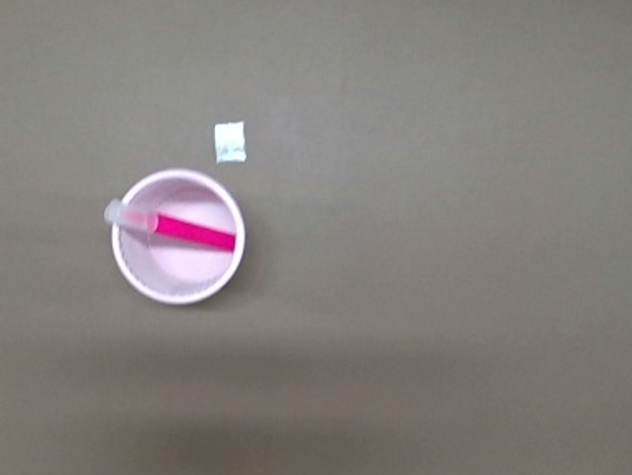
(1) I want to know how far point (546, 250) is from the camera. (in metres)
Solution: 0.542m
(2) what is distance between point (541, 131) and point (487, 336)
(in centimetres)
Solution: 17.1cm
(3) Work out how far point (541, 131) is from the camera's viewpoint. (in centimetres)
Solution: 53.5cm
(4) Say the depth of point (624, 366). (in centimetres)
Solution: 55.3cm
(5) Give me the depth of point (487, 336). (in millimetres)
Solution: 543mm
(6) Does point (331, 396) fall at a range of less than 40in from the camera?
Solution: yes
